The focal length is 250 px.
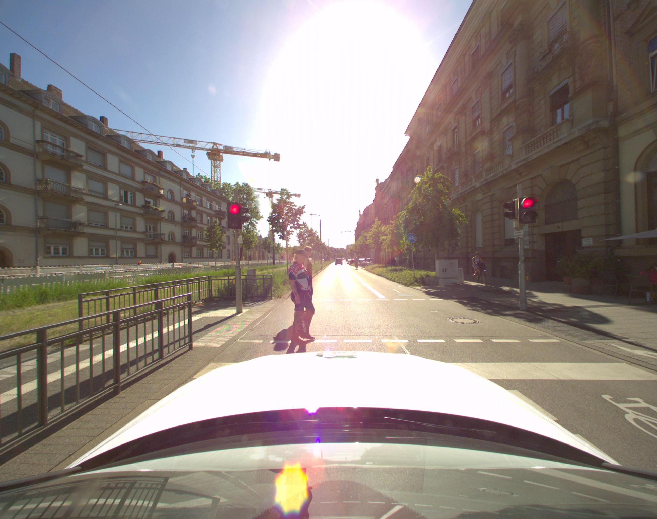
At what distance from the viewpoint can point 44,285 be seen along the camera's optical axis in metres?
11.1

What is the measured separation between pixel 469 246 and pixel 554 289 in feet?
32.3

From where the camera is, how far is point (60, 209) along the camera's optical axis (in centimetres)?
2252

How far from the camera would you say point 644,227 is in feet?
27.7

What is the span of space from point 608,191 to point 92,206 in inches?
1529

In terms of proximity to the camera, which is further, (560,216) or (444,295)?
(560,216)

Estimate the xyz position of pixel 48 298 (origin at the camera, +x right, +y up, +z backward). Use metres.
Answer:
(-12.07, -1.70, -10.43)

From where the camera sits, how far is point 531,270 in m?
13.1

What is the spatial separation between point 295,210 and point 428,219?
835cm

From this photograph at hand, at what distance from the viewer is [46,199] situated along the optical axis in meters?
21.3

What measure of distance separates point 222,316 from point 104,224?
98.6 feet

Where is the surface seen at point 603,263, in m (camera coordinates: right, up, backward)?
(9.53, -0.18, -8.67)

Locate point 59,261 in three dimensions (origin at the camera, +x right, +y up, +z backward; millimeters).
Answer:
(-24692, -327, -22162)

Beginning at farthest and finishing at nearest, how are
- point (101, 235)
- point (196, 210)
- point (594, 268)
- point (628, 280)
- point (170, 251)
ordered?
point (196, 210) → point (170, 251) → point (101, 235) → point (594, 268) → point (628, 280)

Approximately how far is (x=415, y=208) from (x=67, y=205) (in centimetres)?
3105

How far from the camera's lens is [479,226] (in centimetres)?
1879

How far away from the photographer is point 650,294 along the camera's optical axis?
7.16 meters

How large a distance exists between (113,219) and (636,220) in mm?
40199

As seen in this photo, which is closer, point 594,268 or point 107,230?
point 594,268

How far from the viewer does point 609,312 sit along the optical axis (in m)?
6.26

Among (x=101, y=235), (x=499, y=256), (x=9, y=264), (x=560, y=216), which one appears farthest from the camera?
(x=101, y=235)

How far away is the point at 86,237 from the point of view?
968 inches

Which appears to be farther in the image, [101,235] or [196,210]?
[196,210]
